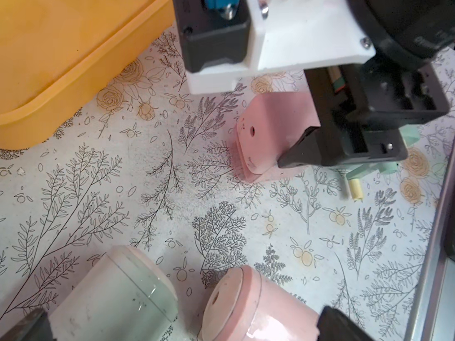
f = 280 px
L/R of the pale pink plastic sharpener seen at (259, 333) w.r.t. gripper:
right
the pale pink plastic sharpener seen at (259, 333) up/down offset (gripper frame) (cm; use signs: + is up):
-5.7
distance from camera to the pale pink plastic sharpener seen at (259, 333) (cm):
14.8
